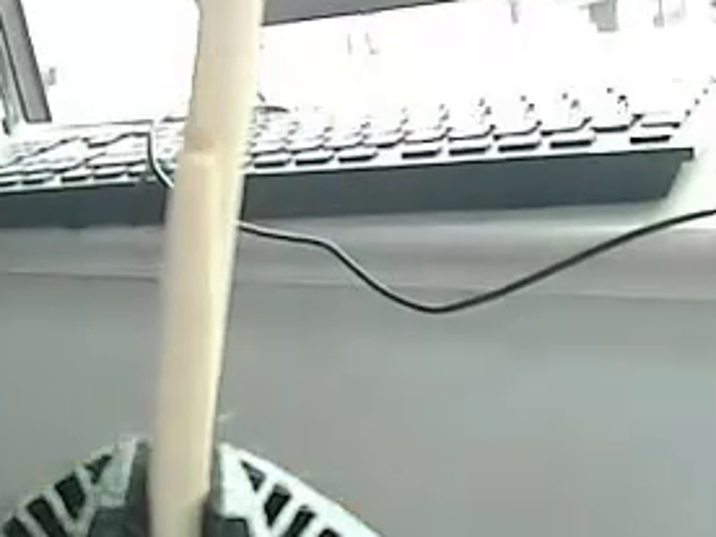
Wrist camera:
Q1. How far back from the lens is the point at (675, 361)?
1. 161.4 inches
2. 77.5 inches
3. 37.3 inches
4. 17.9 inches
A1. 4. 17.9 inches

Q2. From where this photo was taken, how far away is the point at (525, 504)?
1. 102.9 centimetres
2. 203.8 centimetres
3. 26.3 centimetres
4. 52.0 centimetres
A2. 4. 52.0 centimetres

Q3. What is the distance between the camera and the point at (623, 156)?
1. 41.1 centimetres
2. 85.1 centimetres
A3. 1. 41.1 centimetres

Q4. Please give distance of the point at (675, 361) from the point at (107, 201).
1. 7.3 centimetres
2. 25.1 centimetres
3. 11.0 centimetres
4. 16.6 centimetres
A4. 2. 25.1 centimetres

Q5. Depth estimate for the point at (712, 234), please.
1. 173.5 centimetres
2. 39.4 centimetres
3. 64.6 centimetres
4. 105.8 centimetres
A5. 2. 39.4 centimetres

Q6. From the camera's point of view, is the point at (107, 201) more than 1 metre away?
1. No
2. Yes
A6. 1. No

